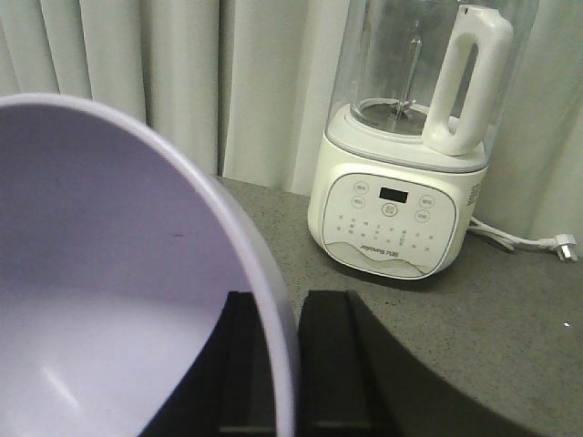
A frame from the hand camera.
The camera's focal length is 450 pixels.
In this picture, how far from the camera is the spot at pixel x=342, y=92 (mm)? approx. 580 mm
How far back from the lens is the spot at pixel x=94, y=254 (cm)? approx. 15.3 cm
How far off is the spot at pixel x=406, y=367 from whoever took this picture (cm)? approx. 7.8 cm
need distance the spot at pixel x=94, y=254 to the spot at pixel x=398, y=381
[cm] approx. 11.6 cm
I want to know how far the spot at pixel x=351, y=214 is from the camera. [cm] approx. 53.0 cm
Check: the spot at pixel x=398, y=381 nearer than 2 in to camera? no
